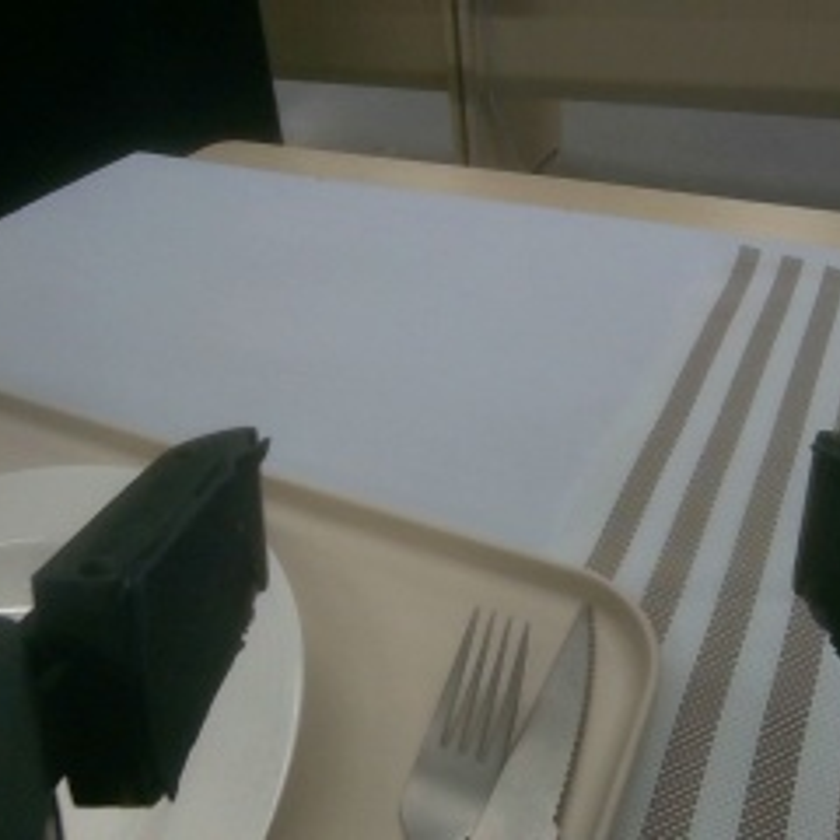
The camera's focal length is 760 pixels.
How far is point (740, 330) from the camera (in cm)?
36.9
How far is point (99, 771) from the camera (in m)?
0.06
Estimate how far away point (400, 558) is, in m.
0.27
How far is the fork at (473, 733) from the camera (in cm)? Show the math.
True span ≈ 2.4 cm
Endpoints: (431, 718), (510, 747)
Span in pixels = √((510 - 431)² + (747 - 718)²) = 84 px
Depth = focal length × true span / span in pixels = 760 × 2.4 / 84 = 21.7 cm
